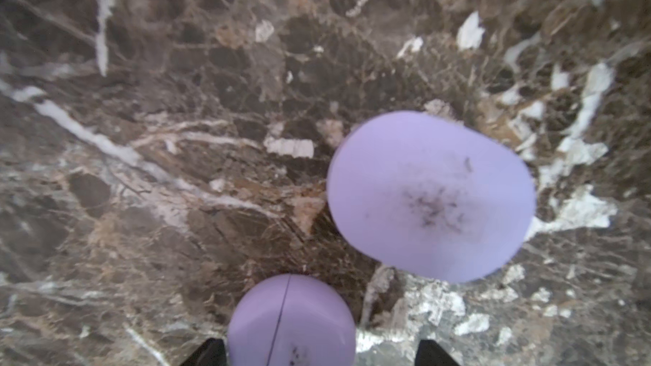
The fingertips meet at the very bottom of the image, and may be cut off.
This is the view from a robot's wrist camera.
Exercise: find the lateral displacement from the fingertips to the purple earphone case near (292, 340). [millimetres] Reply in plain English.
Maybe 10 millimeters to the left.

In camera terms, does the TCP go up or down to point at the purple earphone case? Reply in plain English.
Move up in the image.

